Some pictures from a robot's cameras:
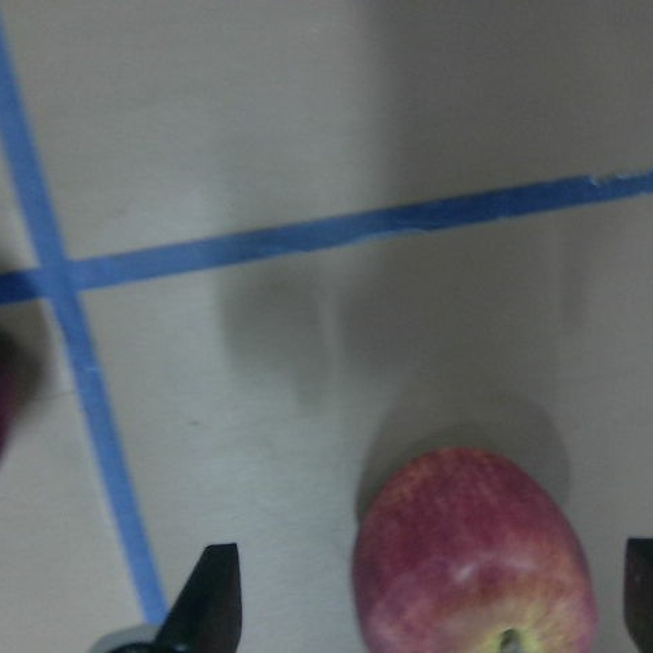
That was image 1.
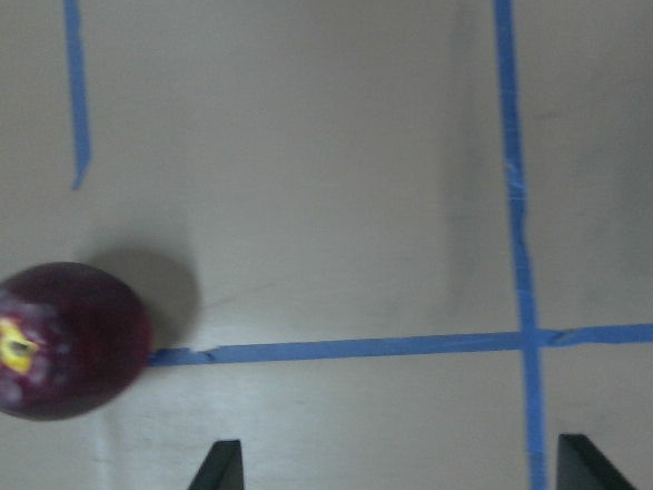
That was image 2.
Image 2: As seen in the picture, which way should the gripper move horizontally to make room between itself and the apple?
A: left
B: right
B
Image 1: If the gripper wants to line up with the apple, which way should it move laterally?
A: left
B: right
B
